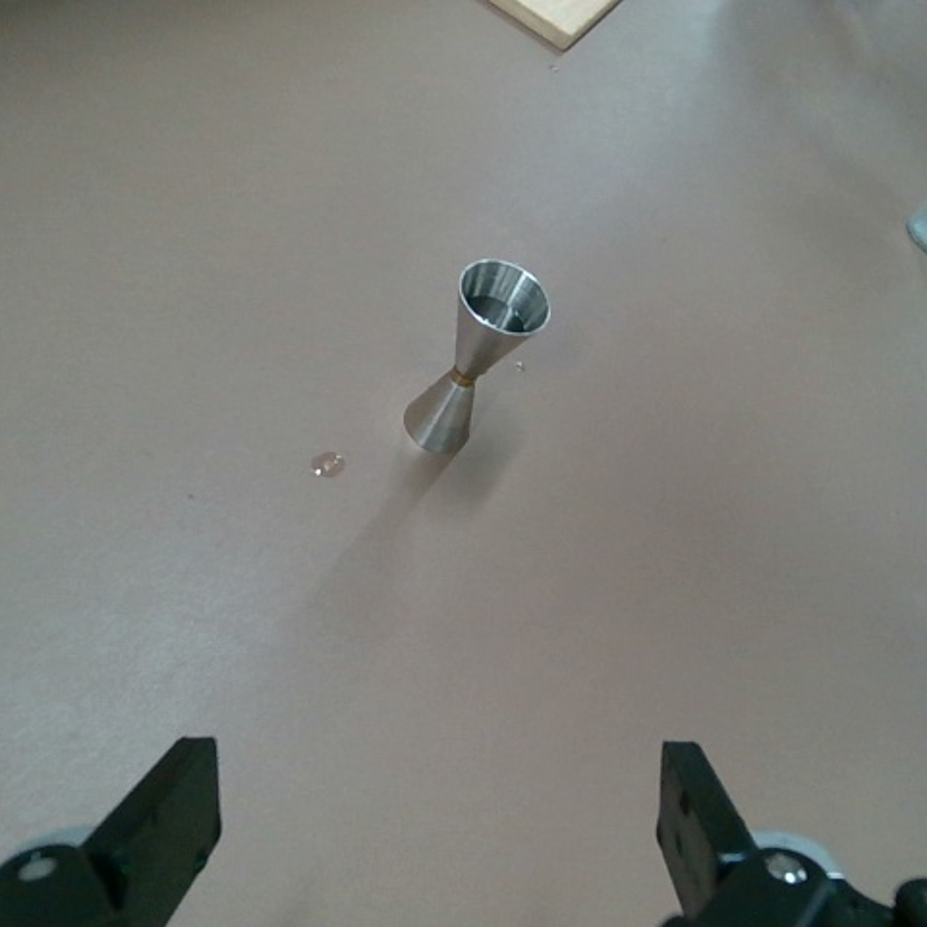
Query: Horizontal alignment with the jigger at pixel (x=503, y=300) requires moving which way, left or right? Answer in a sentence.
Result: That's right.
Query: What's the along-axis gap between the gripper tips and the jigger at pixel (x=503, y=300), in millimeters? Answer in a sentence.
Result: The jigger at pixel (x=503, y=300) is 231mm ahead.
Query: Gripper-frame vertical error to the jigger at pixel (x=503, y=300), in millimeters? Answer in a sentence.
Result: It's 130mm up.
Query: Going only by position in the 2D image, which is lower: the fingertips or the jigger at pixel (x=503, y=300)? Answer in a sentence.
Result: In the 2D image, the fingertips appear lower than the jigger at pixel (x=503, y=300).
